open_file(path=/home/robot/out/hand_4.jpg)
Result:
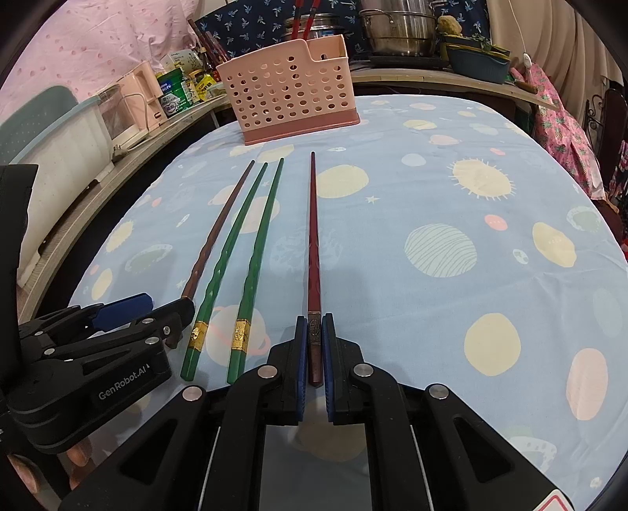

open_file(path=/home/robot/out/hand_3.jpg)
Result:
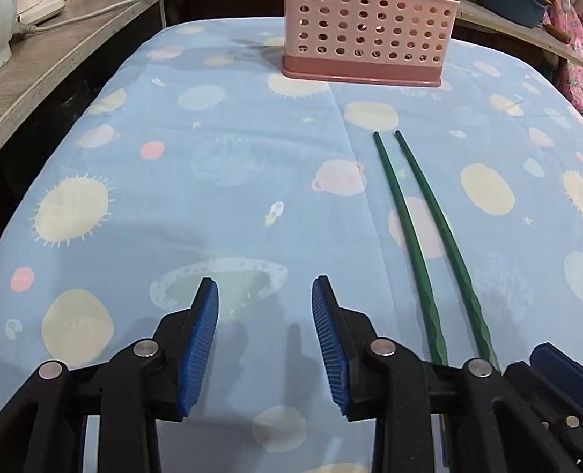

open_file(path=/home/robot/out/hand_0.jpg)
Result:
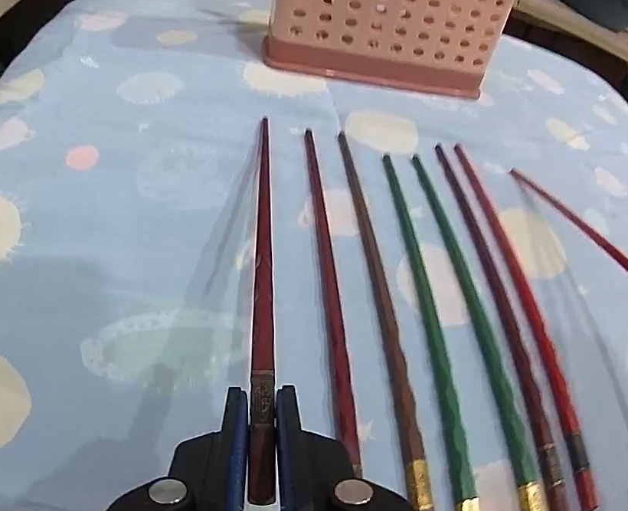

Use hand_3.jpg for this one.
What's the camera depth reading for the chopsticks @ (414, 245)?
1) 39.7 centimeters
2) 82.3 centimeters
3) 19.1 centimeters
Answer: 3
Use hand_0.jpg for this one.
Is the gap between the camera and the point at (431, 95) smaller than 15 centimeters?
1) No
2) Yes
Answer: 1
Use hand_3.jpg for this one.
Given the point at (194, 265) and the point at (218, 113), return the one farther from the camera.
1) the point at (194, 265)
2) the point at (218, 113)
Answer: 2
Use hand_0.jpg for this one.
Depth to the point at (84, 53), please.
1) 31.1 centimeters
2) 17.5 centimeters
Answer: 1
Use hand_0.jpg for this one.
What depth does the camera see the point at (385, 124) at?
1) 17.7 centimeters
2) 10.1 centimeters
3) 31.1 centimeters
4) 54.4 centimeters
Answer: 3
